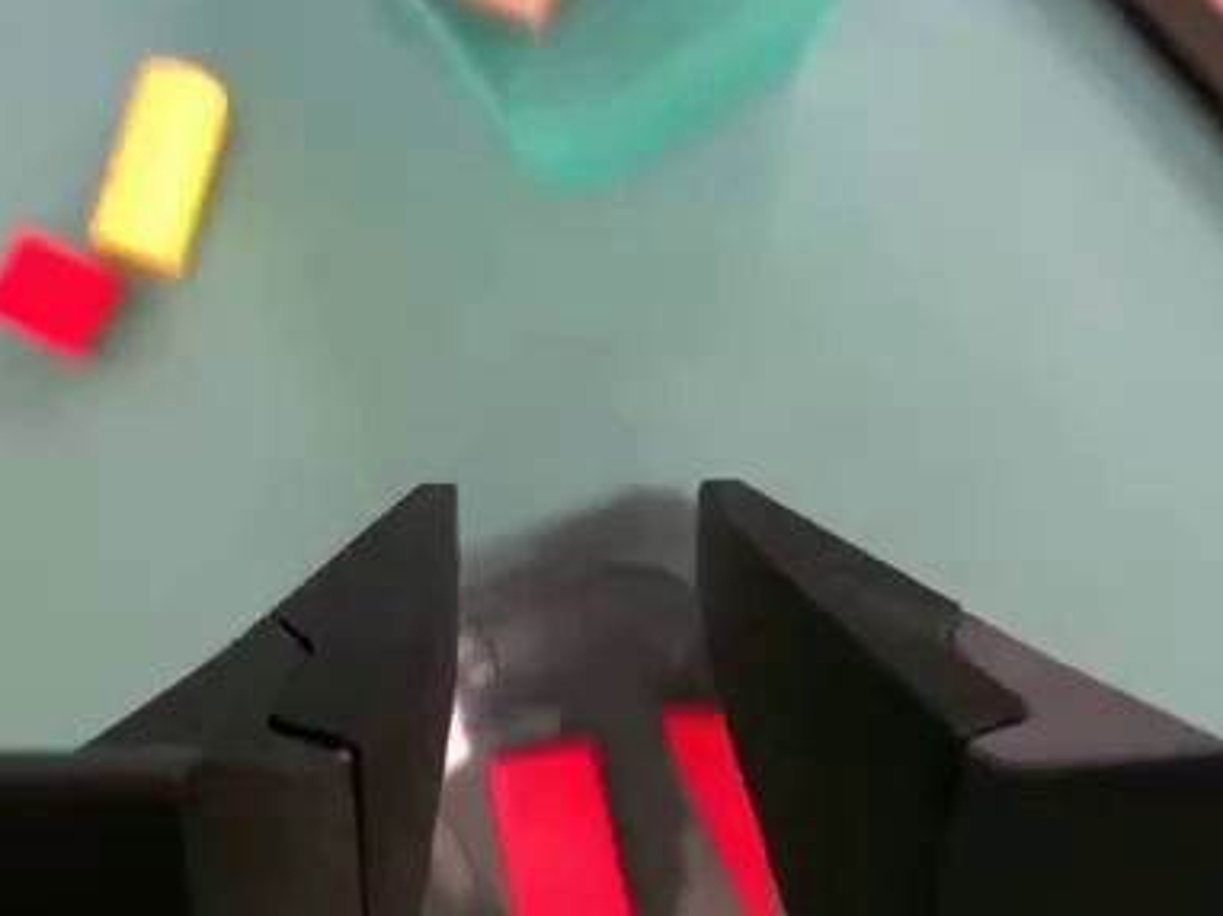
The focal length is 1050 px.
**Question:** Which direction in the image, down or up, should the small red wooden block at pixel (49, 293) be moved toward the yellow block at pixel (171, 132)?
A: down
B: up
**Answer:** B

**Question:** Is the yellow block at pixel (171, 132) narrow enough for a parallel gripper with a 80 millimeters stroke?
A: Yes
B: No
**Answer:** A

